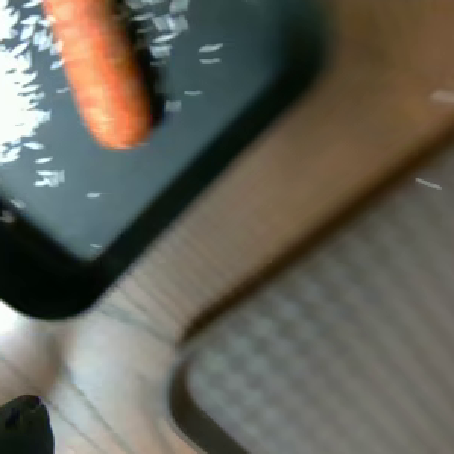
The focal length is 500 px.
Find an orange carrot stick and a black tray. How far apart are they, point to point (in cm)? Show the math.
Orange carrot stick: pixel (111, 94), depth ≈ 20.9 cm
Black tray: pixel (47, 254), depth ≈ 25.4 cm
Offset across the image ≈ 8.4 cm
Depth offset = 25.4 - 20.9 = 4.5 cm
Total distance = √(offset across the image² + depth offset²) = √(8.4² + 4.5²) = 9.5 cm
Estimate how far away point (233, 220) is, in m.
0.265
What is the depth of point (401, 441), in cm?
33.8
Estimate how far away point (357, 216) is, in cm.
27.3
